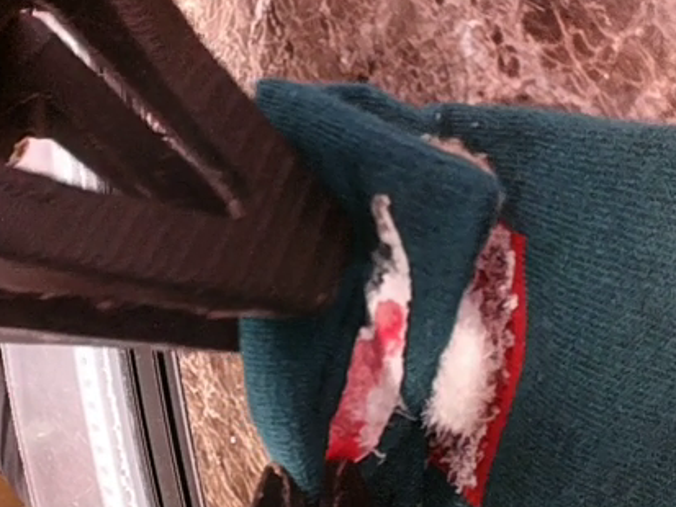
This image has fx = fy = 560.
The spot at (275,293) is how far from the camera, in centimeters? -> 7 centimeters.
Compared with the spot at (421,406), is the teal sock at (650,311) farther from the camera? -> no
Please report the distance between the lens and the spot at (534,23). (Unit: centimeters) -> I'd say 7 centimeters.
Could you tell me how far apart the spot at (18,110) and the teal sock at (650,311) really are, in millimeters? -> My estimate is 100 millimeters.
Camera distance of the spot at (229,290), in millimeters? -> Roughly 62 millimeters from the viewpoint.
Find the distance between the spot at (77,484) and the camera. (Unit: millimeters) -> About 301 millimeters.
